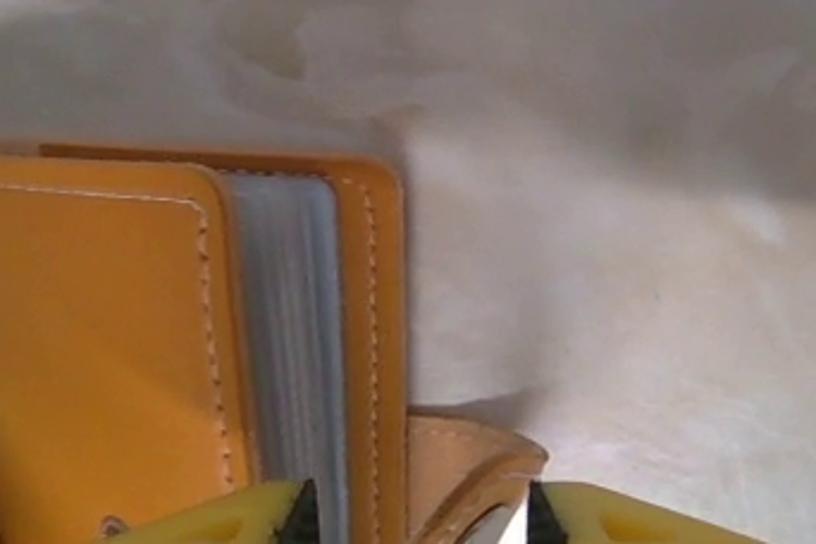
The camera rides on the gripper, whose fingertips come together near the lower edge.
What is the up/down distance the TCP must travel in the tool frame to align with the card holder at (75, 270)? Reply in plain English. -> Looks like 0.8 cm up.
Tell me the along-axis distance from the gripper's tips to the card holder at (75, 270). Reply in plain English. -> Roughly 3.5 cm ahead of the tips.
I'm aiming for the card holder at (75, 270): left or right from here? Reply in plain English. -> Left, judging by the image.
